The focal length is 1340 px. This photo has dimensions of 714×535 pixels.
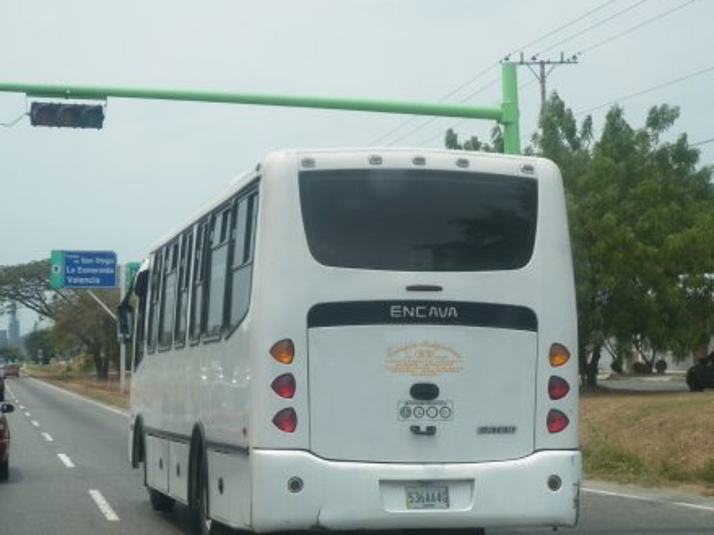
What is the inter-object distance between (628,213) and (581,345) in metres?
4.09

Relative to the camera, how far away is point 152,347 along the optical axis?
1638 centimetres

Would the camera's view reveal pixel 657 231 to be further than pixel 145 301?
Yes

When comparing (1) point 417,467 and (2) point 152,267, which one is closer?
(1) point 417,467

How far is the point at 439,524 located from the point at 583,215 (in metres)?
28.4

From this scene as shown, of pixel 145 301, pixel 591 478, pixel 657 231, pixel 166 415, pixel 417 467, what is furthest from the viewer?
pixel 657 231

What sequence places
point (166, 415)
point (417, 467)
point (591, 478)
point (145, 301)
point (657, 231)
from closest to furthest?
1. point (417, 467)
2. point (166, 415)
3. point (145, 301)
4. point (591, 478)
5. point (657, 231)

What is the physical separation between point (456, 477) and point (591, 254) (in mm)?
27890

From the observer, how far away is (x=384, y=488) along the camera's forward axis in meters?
10.1

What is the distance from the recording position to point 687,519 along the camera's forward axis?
49.2 ft

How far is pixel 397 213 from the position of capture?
10.6 meters

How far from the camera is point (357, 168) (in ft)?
34.7

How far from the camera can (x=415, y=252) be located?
10.6m

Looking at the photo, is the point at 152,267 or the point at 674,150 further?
the point at 674,150

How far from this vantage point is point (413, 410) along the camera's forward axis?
33.8ft

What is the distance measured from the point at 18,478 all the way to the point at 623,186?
22659 millimetres

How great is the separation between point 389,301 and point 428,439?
1.11 meters

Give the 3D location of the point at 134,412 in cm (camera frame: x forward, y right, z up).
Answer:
(1780, -297, -193)

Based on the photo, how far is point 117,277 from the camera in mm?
61585

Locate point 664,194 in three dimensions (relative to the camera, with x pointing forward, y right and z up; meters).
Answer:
(38.58, 8.86, 2.11)

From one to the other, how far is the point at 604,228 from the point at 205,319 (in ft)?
84.7

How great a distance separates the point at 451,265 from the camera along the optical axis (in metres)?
10.6

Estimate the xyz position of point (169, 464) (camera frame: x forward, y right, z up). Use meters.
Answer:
(14.46, -2.02, -2.13)
